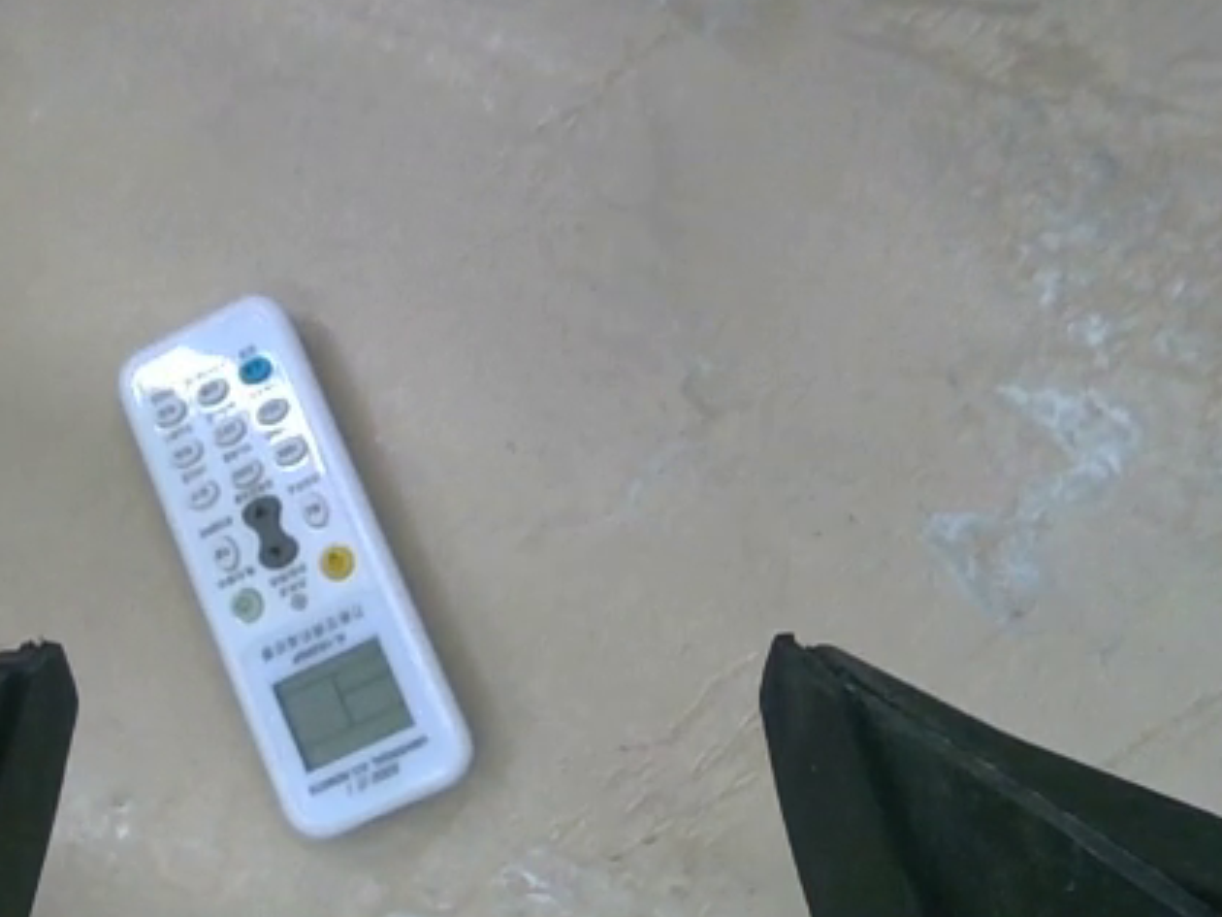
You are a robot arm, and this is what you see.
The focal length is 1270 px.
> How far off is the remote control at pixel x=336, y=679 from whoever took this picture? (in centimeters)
Roughly 30.3 cm.
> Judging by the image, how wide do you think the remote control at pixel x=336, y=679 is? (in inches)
About 1.9 in across.
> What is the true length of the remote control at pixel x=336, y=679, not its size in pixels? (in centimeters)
I'd put the remote control at pixel x=336, y=679 at 12.9 cm.
